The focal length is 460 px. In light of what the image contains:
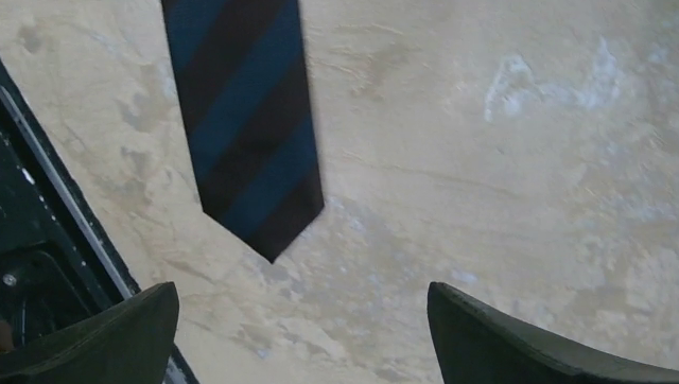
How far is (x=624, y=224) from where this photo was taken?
0.821 feet

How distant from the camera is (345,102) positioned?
22.8 cm

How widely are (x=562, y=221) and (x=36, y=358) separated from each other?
0.806ft

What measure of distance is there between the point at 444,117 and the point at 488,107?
0.069 ft

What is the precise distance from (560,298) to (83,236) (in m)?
0.296

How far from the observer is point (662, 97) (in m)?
0.216

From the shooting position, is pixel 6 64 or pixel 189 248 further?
pixel 189 248

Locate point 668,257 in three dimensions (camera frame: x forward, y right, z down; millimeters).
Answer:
(258, 176, 35)

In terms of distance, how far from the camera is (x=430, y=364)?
1.036ft

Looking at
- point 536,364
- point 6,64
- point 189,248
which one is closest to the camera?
point 536,364

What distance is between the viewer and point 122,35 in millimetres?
219

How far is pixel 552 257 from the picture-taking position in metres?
0.264

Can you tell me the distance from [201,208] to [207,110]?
6.3 centimetres

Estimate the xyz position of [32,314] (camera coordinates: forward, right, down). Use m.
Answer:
(0.309, -0.215, 0.086)

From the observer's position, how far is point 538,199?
9.73 inches

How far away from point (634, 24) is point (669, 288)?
15.3cm

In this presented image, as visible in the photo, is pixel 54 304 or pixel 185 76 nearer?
pixel 185 76

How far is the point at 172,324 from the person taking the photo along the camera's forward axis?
0.133m

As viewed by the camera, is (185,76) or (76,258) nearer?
(185,76)

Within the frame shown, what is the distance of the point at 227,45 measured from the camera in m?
0.217

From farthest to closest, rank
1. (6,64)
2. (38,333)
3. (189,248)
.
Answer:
1. (38,333)
2. (189,248)
3. (6,64)

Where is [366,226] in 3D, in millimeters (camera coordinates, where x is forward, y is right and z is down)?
(264, 15, 19)

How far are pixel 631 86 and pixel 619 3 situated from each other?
3.9cm
